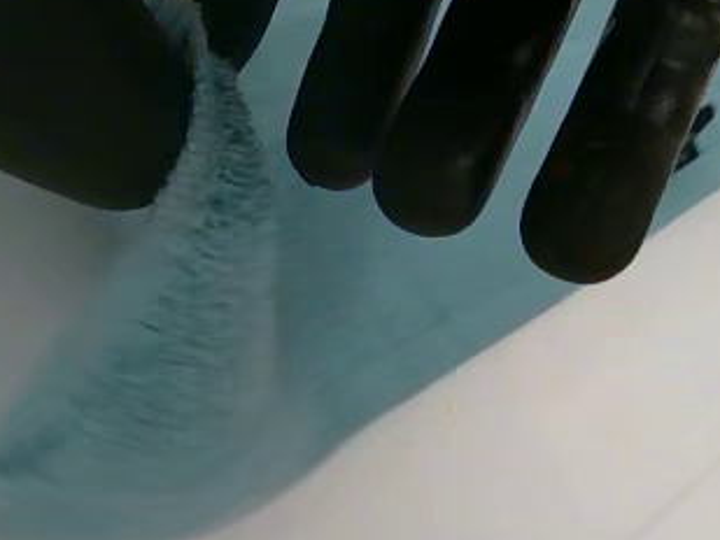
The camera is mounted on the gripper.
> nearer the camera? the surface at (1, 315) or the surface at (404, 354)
The surface at (1, 315).
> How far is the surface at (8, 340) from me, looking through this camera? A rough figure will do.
213 millimetres.
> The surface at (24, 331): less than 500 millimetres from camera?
Yes.
